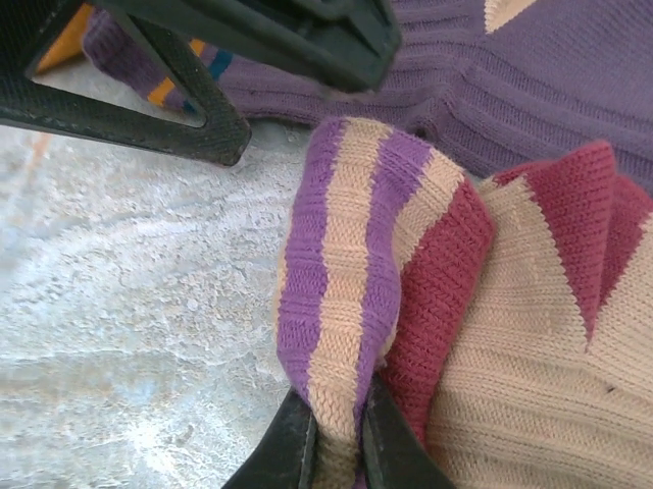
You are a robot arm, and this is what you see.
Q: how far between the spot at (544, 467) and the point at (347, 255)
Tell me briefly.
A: Just about 6.5cm.
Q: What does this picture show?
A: A close-up of dark gripper fingers by colorful knitted fabric items, one with its striped part bunched up, on a pale, shiny surface.
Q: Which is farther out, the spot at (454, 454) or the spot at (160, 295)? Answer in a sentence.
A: The spot at (160, 295) is deeper.
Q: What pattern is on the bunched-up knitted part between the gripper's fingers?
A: Purple and tan stripes
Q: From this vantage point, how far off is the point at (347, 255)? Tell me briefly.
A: Looks like 8.5cm.
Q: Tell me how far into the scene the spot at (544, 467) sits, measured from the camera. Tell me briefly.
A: About 8.8cm from the camera.
